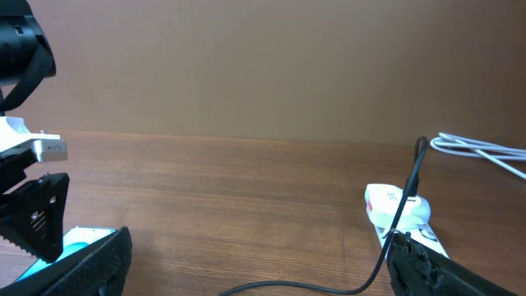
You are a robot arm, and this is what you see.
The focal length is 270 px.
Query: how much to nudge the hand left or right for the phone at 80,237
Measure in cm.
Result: left: 23.2
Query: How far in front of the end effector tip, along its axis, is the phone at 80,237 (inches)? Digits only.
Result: 7.4
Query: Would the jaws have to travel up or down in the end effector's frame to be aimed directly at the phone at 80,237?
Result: down
